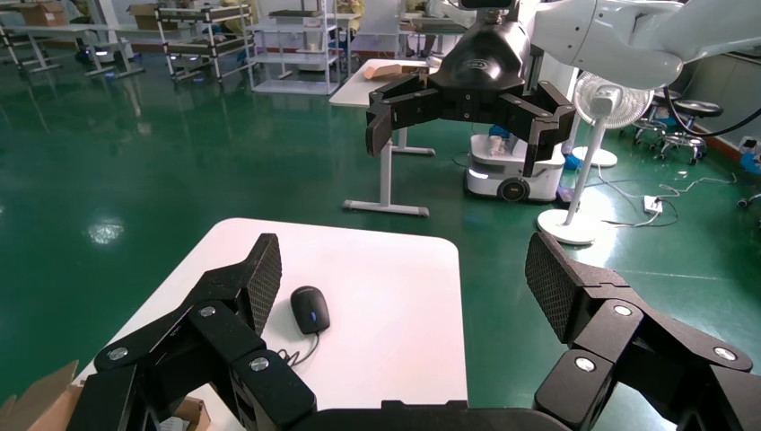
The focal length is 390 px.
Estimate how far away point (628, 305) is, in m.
0.107
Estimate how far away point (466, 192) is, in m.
2.343
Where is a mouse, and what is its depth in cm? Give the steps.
Pixel: (308, 300)
Endpoints: (302, 286), (317, 332)
Apparent size = √((317 − 302)² + (332 − 286)²) = 48 px
Physical size ≈ 8.0 cm
Distance from the camera = focal length × physical size ÷ apparent size = 390 × 8.0 ÷ 48 = 65.0 cm
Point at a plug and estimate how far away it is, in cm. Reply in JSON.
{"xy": [653, 206], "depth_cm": 225.2}
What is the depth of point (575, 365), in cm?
8.4
